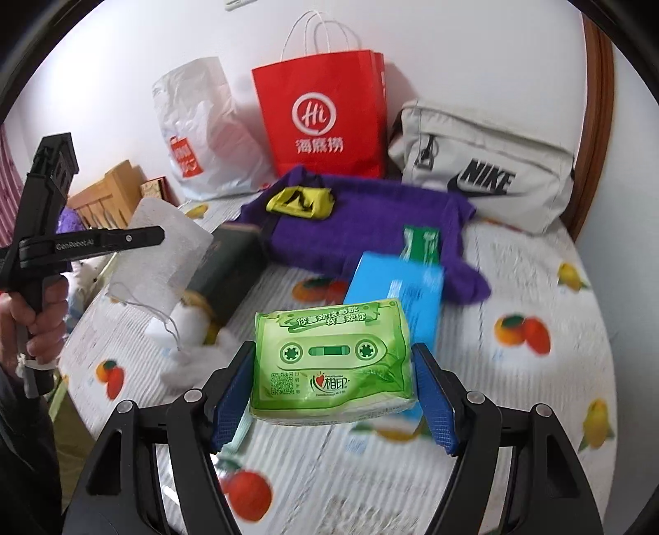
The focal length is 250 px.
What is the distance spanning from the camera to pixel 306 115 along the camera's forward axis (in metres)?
0.395

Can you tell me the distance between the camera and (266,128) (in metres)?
0.436

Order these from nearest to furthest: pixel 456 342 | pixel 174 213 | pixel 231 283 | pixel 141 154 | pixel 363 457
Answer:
pixel 363 457 < pixel 174 213 < pixel 456 342 < pixel 231 283 < pixel 141 154

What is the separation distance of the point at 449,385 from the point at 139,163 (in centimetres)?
114.9

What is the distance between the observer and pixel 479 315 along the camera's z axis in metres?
0.257

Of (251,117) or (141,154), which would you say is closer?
(251,117)

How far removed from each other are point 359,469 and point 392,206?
0.385 m

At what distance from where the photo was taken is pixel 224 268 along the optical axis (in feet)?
0.888

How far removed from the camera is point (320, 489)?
0.158 m

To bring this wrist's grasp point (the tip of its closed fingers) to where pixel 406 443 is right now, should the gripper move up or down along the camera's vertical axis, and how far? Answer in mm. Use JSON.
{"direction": "down", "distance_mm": 104}

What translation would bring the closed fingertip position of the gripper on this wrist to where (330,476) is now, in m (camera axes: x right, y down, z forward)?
(-0.005, 0.128, 0.037)

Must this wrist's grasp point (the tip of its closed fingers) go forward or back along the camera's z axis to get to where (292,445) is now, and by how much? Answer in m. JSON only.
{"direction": "forward", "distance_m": 0.059}

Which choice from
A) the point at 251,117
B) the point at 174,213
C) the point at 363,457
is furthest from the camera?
the point at 251,117

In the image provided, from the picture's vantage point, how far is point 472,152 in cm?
32.5

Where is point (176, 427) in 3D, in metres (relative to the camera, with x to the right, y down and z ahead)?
(-0.047, 0.044, 0.055)

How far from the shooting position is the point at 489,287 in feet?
0.895

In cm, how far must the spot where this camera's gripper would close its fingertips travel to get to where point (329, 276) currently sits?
19.9

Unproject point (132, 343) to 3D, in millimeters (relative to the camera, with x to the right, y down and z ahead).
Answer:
(-295, 93, 274)

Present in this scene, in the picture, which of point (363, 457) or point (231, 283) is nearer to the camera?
point (363, 457)

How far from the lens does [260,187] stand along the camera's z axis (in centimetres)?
51.8

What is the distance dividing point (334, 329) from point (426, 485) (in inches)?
6.72

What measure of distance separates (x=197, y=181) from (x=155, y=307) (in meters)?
0.386

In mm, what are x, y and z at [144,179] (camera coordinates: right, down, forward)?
(-780, -414, 762)

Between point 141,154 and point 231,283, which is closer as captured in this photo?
point 231,283

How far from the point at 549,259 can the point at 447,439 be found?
405 millimetres

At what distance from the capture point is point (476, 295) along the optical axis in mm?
266

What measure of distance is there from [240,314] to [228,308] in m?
0.018
